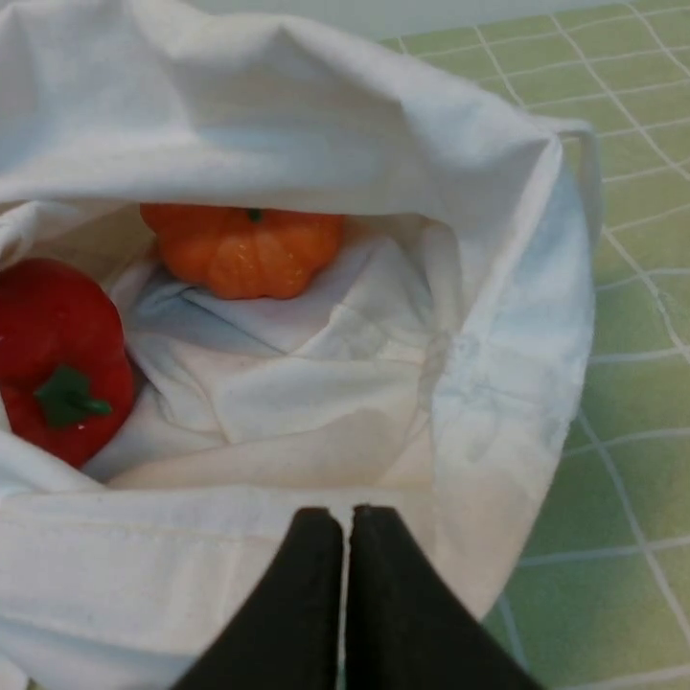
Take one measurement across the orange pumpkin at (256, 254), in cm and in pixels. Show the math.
Physical span ≈ 6.1 cm
Endpoints: (157, 249), (336, 259)
Span in pixels = √((336 − 157)² + (259 − 249)²) = 179 px
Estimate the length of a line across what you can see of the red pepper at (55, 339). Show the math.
Physical span ≈ 7.1 cm
Endpoints: (33, 258), (88, 460)
Span in pixels = √((88 − 33)² + (460 − 258)²) = 209 px
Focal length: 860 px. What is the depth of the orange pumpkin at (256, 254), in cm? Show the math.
Distance from the camera = focal length × physical span ÷ span in pixels = 860 × 6.1 ÷ 179 = 29.3 cm
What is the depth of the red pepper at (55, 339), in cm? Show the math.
Distance from the camera = focal length × physical span ÷ span in pixels = 860 × 7.1 ÷ 209 = 29.2 cm
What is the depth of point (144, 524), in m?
0.192
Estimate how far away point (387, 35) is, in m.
0.531
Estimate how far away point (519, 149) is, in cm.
20.1
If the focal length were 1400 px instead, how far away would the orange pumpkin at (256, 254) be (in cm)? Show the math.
Distance from the camera = focal length × physical span ÷ span in pixels = 1400 × 6.1 ÷ 179 = 47.7 cm
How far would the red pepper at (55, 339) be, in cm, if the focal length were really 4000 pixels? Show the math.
Distance from the camera = focal length × physical span ÷ span in pixels = 4000 × 7.1 ÷ 209 = 135.9 cm
